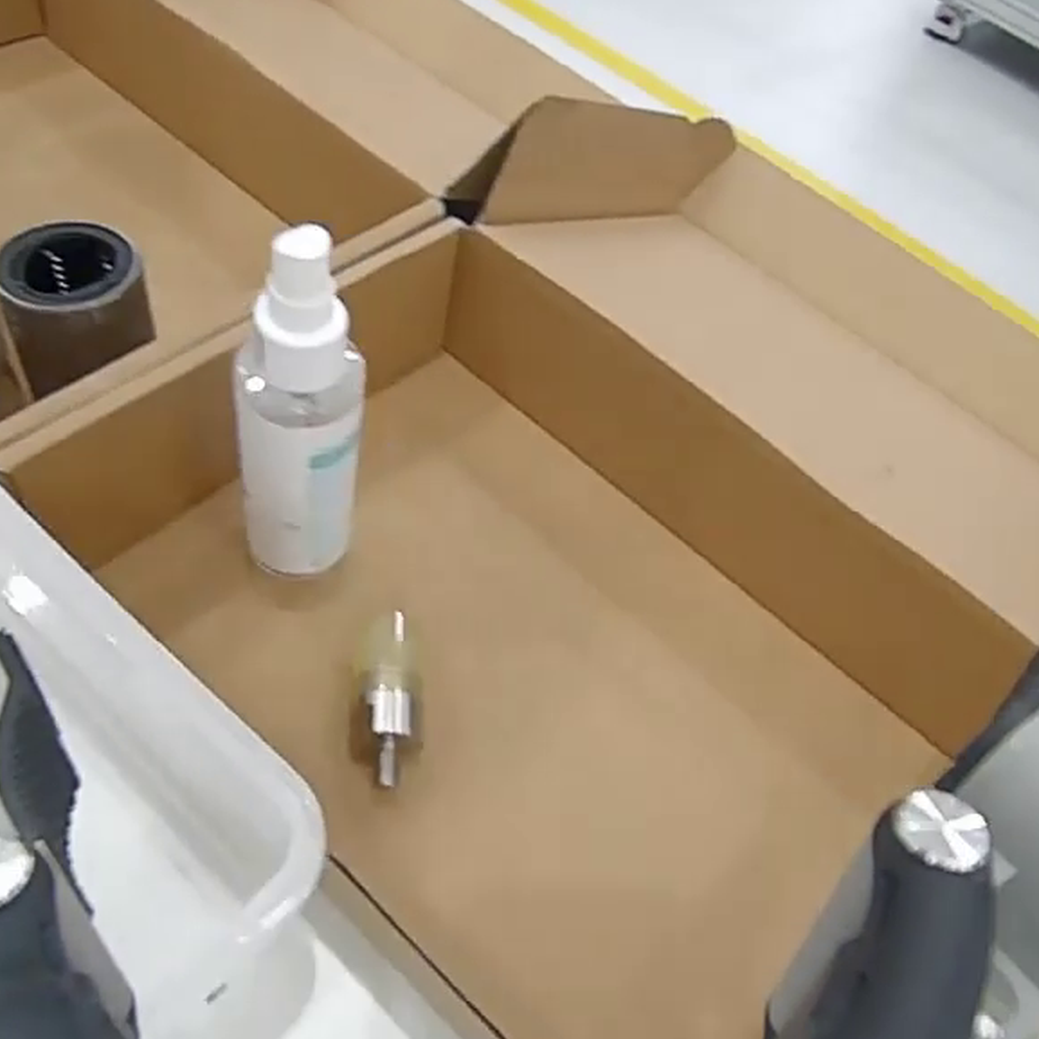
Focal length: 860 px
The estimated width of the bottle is 0.04 metres.
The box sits 0.35 metres from the camera.
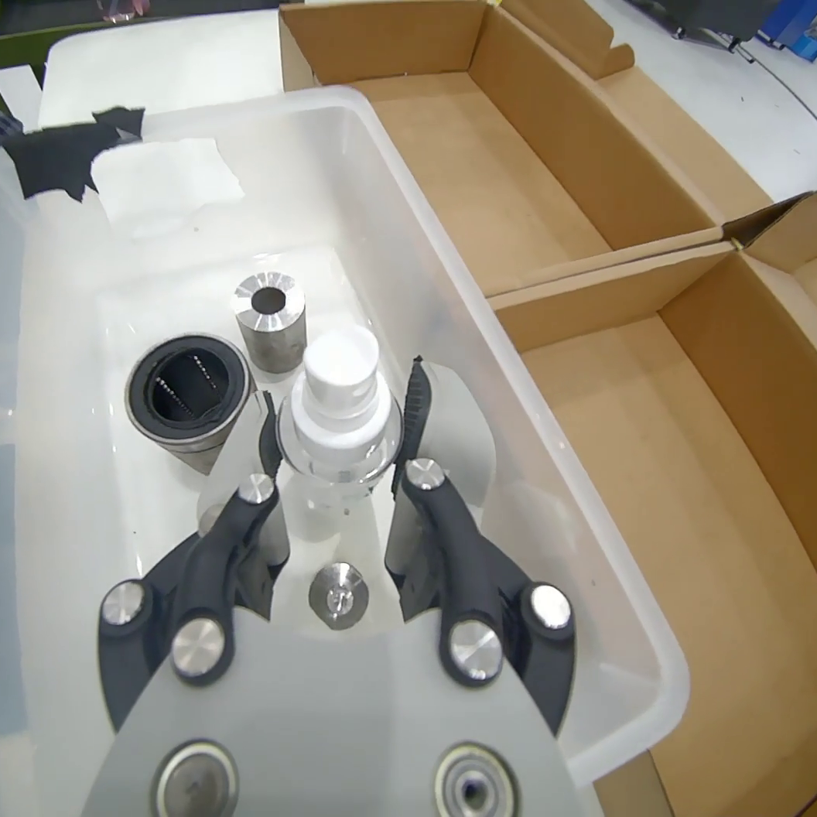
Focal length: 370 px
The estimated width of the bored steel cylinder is 0.03 metres.
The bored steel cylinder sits 0.19 metres from the camera.
